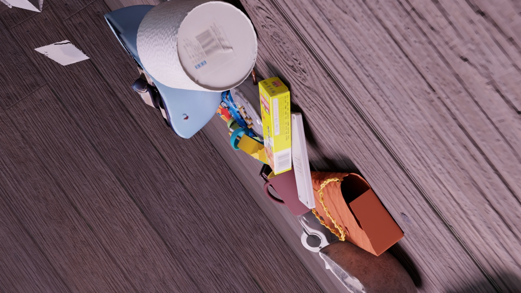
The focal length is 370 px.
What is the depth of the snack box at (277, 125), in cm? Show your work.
Edge pixels: (273, 76), (281, 173)
True size ≈ 13.8 cm
Apparent size = √((281 - 273)² + (173 - 76)²) = 97 px
Distance from the camera = focal length · true size / apparent size = 370 · 13.8 / 97 = 52.6 cm
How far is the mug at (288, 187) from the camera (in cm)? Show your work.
Edge pixels: (263, 165), (311, 210)
True size ≈ 11.9 cm
Apparent size = √((311 - 263)² + (210 - 165)²) = 66 px
Distance from the camera = focal length · true size / apparent size = 370 · 11.9 / 66 = 66.7 cm
